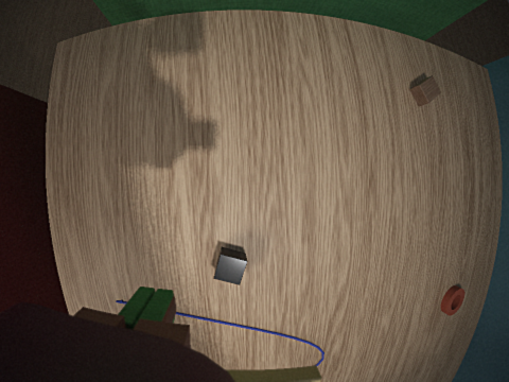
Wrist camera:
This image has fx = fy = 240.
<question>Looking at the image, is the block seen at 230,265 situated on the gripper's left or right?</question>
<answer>Right.</answer>
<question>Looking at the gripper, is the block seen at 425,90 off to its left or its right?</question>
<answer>Right.</answer>
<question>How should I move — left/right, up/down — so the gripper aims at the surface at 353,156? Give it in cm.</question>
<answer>Right 19.4 cm; up 8.4 cm.</answer>
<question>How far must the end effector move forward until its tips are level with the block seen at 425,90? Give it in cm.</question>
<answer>About 17.1 cm.</answer>
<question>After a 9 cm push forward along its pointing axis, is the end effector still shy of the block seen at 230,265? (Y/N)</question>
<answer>Y.</answer>
